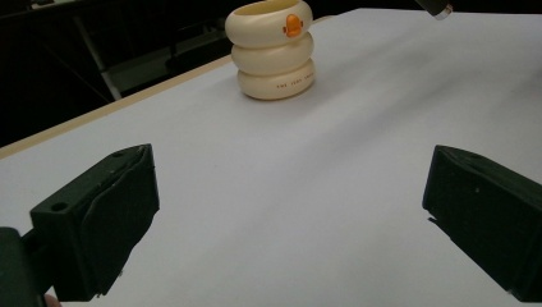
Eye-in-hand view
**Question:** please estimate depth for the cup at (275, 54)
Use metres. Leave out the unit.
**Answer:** 0.308

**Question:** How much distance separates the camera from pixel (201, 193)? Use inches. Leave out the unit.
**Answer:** 9.3

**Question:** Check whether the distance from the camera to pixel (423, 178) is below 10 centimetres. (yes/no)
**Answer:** no

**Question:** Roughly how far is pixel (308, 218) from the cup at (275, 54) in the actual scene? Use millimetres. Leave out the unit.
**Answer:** 192

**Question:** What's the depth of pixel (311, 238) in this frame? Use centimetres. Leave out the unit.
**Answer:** 18.6

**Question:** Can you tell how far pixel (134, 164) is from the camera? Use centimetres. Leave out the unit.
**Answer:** 7.9

